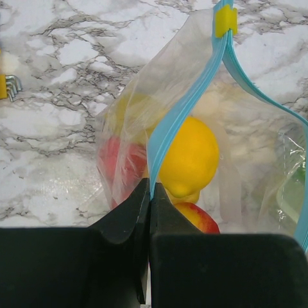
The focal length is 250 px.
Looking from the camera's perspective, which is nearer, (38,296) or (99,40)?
(38,296)

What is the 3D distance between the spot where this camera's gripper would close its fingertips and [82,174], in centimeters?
22.7

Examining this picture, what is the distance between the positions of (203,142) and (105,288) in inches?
7.74

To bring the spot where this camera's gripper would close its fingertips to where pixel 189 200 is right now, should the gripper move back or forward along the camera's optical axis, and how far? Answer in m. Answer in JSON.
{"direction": "forward", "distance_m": 0.098}

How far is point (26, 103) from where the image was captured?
36.2 centimetres

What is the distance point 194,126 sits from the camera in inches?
9.47

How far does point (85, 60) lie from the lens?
384 mm

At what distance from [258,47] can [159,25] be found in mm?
173

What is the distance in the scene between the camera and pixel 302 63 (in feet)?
1.408

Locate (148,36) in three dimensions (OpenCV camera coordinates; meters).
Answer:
(-0.009, -0.189, 0.403)

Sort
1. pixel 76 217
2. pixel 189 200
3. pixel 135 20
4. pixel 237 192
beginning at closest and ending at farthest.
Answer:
pixel 189 200 → pixel 76 217 → pixel 237 192 → pixel 135 20

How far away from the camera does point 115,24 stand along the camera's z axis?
0.401 metres

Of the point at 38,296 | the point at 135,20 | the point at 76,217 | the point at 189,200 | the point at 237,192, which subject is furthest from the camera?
the point at 135,20

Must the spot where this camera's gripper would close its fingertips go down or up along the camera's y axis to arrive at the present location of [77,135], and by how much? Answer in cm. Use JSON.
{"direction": "up", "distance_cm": 4.8}

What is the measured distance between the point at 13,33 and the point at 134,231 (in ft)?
1.370

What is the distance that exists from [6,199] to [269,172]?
381 mm

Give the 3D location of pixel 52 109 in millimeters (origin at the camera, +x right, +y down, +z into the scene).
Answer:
(-145, -63, 365)

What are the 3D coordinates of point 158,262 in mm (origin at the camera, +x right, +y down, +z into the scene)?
(1, 13, 30)

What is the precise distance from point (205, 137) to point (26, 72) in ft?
0.947

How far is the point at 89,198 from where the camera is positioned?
0.350m

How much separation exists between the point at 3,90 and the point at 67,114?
9.3cm

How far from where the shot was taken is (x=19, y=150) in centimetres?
35.0

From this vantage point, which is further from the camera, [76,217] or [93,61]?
[93,61]

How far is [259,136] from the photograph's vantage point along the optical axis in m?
0.395

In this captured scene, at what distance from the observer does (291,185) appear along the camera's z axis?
37.5cm

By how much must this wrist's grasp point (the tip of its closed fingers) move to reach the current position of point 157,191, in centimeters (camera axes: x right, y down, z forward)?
(0.4, -0.2, -2.6)

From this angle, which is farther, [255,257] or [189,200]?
[189,200]
